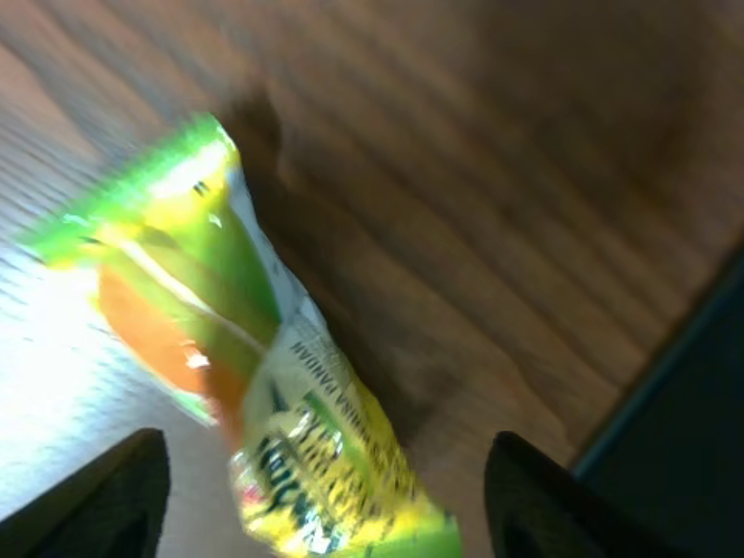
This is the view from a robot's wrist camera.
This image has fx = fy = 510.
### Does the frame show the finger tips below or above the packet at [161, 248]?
In the frame, the finger tips are below the packet at [161, 248].

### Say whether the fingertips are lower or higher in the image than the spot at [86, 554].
The fingertips are higher in the image.

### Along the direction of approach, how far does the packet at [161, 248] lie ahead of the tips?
2.6 cm or so.

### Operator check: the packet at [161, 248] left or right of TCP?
left

